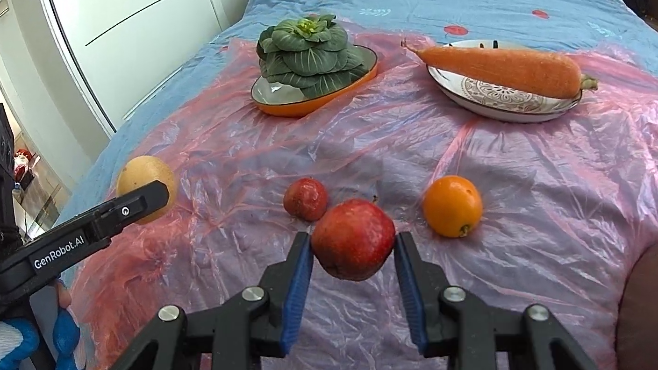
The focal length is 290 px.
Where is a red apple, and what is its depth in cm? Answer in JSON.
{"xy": [352, 240], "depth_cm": 10.5}
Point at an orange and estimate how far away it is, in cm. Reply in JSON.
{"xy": [453, 206], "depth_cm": 17.1}
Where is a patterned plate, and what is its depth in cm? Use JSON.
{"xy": [502, 99], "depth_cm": 27.2}
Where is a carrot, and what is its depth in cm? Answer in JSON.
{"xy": [544, 74], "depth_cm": 23.7}
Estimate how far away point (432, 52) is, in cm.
29.9
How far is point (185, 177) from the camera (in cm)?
26.8
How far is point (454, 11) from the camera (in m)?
0.498
